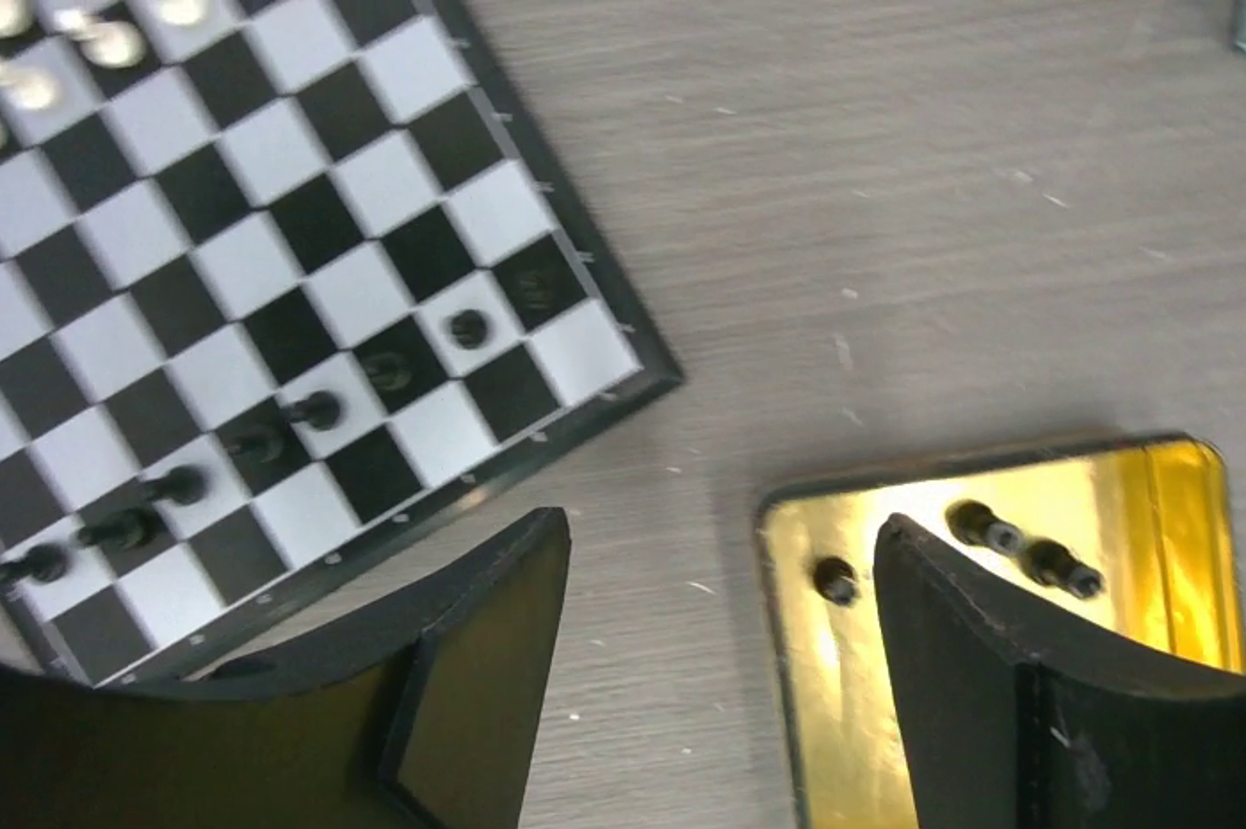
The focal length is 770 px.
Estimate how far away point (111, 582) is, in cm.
30.0
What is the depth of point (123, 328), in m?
0.297
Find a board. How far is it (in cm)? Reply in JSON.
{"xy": [282, 196], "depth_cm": 29.7}
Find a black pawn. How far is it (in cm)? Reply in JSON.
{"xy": [317, 410], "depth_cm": 29.7}
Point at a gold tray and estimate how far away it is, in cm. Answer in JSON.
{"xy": [1125, 499], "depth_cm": 32.2}
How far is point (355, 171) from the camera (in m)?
0.297
